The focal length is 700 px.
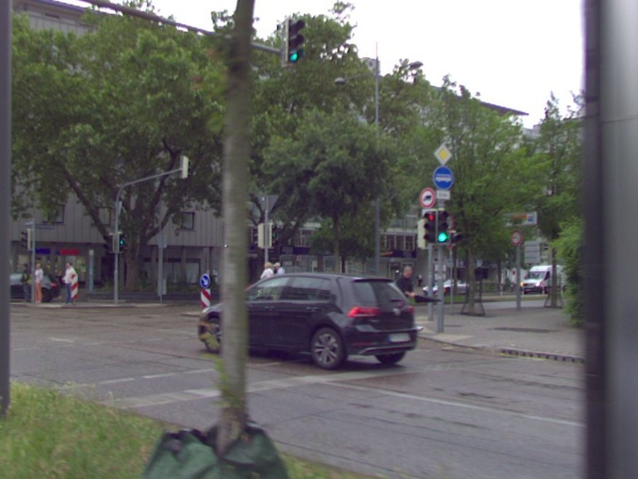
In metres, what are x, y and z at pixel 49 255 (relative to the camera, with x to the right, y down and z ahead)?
(-20.72, 1.20, 52.46)

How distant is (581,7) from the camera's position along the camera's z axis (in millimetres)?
2283

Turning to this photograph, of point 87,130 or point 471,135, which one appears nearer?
point 471,135

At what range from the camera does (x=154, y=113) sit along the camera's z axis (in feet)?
96.7

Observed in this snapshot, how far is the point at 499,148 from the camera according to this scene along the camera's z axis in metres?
26.8

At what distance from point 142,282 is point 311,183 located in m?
17.3

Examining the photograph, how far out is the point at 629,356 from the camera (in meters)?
13.4

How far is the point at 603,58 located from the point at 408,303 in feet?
26.8

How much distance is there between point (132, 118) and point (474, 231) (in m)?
17.0

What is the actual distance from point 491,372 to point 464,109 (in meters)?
16.4

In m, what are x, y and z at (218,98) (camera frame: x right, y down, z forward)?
(-0.51, -0.69, 3.54)

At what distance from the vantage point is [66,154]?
32808 mm

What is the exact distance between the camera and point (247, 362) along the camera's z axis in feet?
36.8

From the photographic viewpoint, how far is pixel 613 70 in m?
2.20

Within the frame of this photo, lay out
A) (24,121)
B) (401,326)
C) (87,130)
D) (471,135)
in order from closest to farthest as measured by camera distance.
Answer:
(401,326) → (471,135) → (87,130) → (24,121)

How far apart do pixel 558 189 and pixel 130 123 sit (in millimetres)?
19601

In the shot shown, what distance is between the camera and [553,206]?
32.2 meters

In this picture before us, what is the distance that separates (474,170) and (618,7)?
79.4ft

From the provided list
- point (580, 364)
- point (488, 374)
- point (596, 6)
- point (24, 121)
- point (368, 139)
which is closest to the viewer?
point (596, 6)

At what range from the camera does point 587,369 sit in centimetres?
1245

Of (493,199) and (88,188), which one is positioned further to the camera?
(88,188)

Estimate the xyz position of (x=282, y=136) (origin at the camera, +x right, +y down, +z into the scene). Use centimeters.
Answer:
(-190, -503, 3547)

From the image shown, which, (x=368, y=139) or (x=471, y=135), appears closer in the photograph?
(x=471, y=135)
